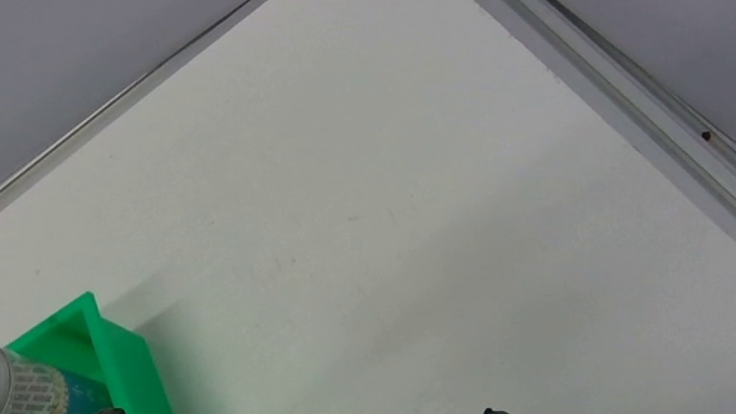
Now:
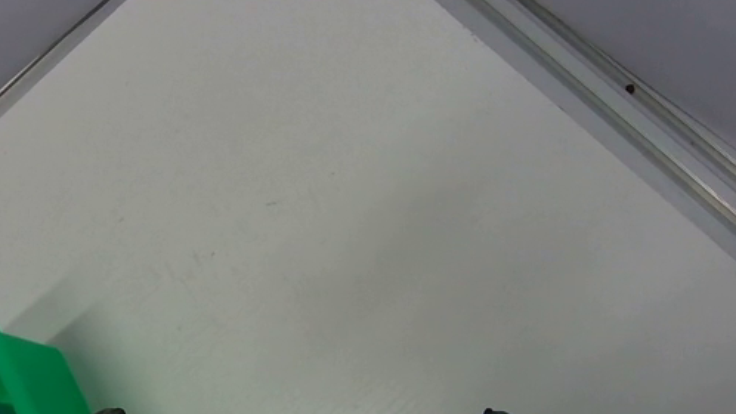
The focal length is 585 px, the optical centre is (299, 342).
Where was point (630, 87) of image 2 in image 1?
[706, 134]
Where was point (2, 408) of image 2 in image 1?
[94, 383]
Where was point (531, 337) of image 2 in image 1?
[591, 361]
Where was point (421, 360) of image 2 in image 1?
[483, 374]
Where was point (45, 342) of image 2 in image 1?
[132, 329]
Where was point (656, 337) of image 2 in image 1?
[716, 371]
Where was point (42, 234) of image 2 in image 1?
[137, 231]
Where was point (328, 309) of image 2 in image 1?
[398, 320]
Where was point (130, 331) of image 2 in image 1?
[211, 326]
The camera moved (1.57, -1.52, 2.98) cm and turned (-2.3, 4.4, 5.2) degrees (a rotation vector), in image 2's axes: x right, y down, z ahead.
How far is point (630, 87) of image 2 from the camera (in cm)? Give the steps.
Match in image 1: (706, 134)
Lens distortion: small
With the camera's turn undone = (706, 134) rotated by (2.3, -4.4, -5.2) degrees = (628, 85)
Disparity in x = 628 - 630 = -2 px, too small to triangulate
Depth: about 39.5 cm
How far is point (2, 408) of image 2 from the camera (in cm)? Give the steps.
Match in image 1: (94, 383)
Lens distortion: small
With the camera's turn undone = (94, 383) rotated by (2.3, -4.4, -5.2) degrees = (46, 381)
Disparity in x = 46 - 2 = 44 px
Pixels from centre = 46 - 299 = -253 px
Depth = (focal length * move right - pixels from centre * move ahead) / disparity = (585 * 1.57 - (-253) * 2.98) / 44 = (918.45 - (-753.94)) / 44 = 1672.39 / 44 = 38.0 cm
